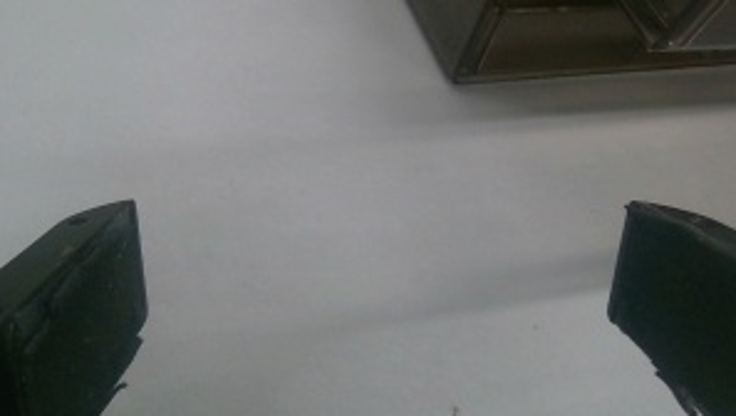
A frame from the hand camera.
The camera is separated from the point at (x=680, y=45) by 4.8 in.
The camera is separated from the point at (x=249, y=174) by 6.7 in.
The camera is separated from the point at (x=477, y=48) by 7.8 in.
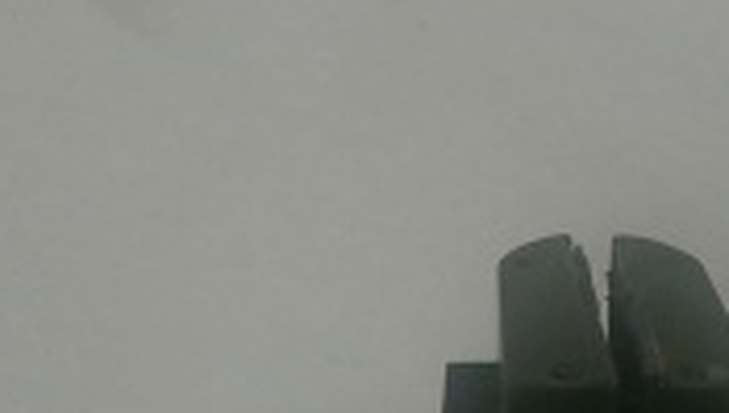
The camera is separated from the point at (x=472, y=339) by 6.8 in.
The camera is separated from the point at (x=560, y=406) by 3.1 in.
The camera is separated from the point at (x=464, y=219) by 7.3 in.
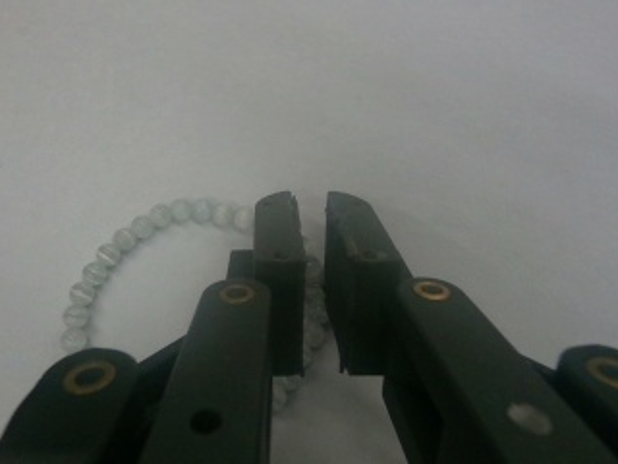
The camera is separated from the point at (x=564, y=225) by 4.9 in.
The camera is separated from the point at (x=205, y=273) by 4.5 in.
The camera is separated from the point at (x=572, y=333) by 4.5 in.
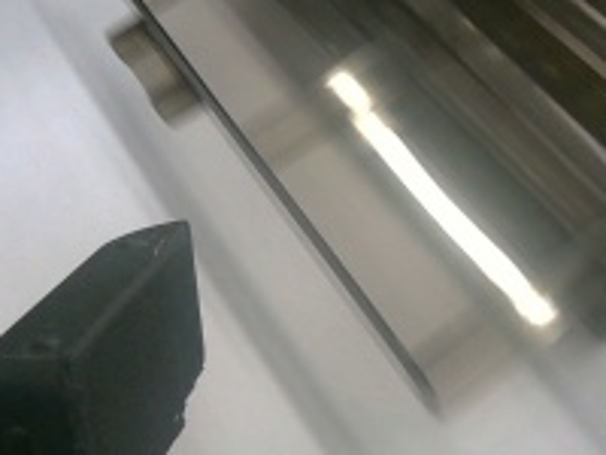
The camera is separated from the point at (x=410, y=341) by 8.5 in.
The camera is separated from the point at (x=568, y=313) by 8.2 in.
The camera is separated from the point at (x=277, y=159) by 10.3 in.
